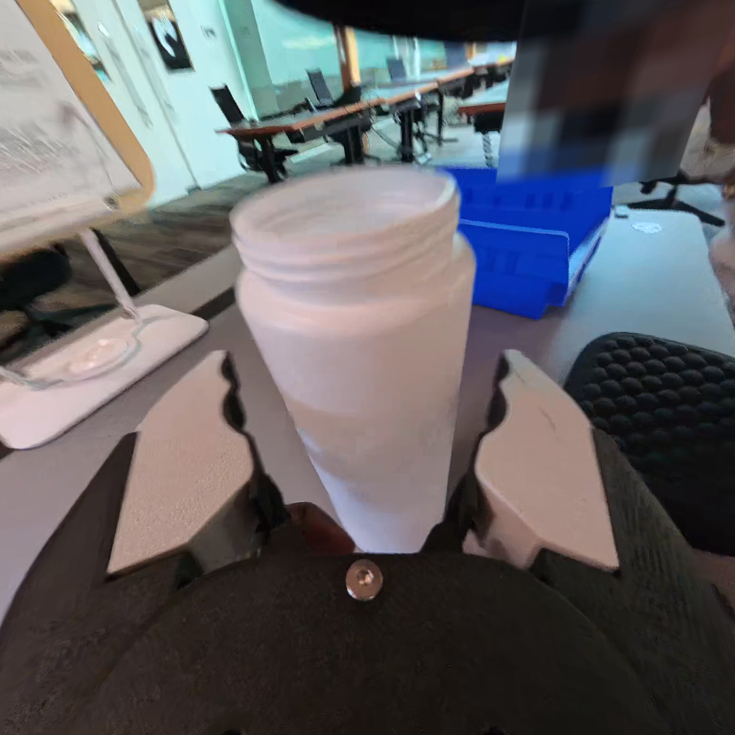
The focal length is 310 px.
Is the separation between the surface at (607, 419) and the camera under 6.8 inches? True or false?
false
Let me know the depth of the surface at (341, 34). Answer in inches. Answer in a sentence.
By my estimate, the surface at (341, 34) is 135.5 inches from the camera.
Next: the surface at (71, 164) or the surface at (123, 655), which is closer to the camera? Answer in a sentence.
Checking the surface at (71, 164) against the surface at (123, 655), the one with less depth is the surface at (123, 655).
